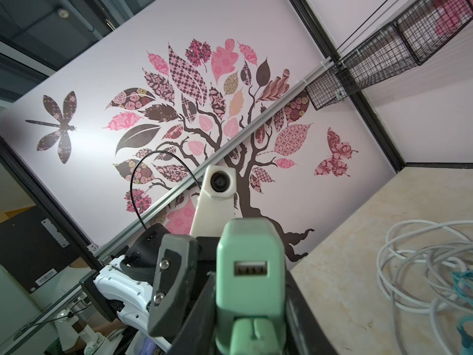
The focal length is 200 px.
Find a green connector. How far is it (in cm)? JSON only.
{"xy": [252, 335], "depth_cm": 6.5}
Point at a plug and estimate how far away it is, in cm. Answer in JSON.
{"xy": [251, 270], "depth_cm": 7.3}
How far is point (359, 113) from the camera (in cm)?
74.9
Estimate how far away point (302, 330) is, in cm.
6.2
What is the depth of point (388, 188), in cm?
67.6
